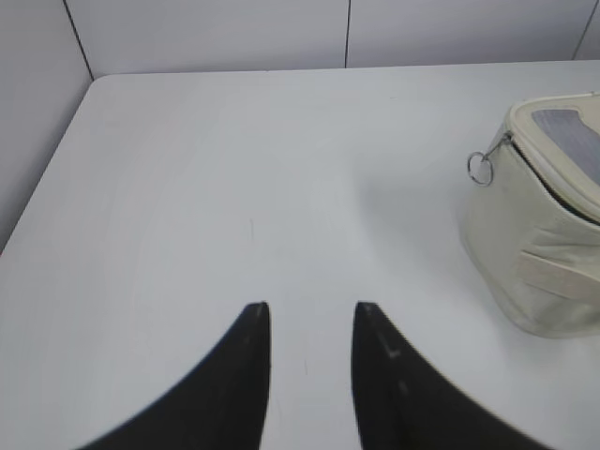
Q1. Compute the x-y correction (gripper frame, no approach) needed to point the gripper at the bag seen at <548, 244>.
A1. right: 170 mm, down: 63 mm

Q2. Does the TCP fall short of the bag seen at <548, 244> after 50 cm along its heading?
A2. no

